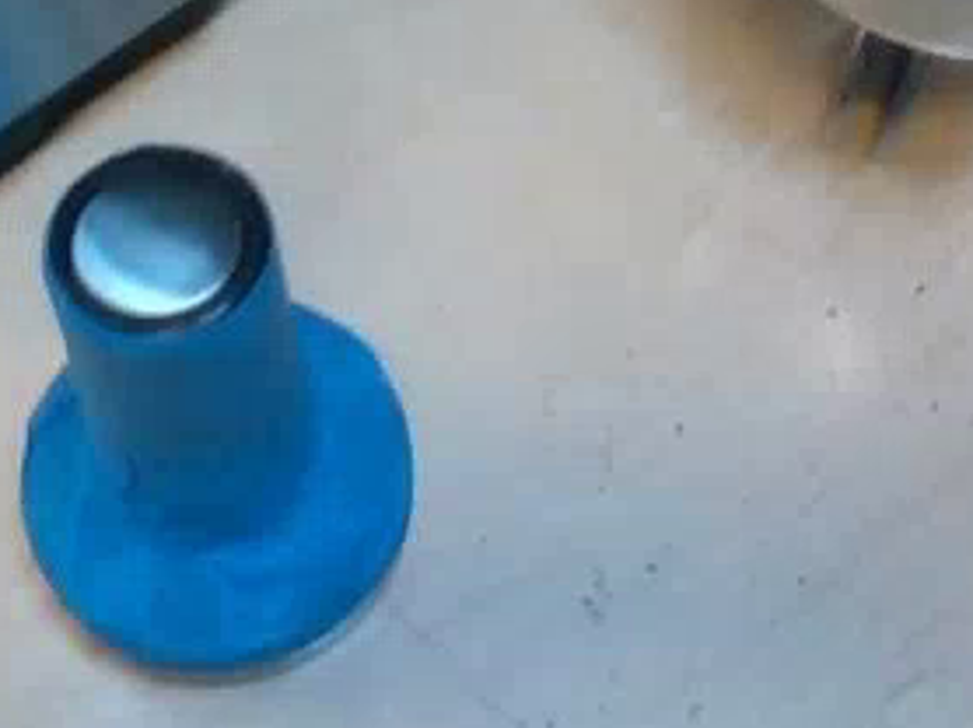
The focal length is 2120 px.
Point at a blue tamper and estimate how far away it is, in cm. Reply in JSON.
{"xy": [215, 491], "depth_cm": 24.5}
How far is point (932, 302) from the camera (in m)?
0.291
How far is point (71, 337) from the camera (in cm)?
22.4
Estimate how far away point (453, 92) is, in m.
0.315
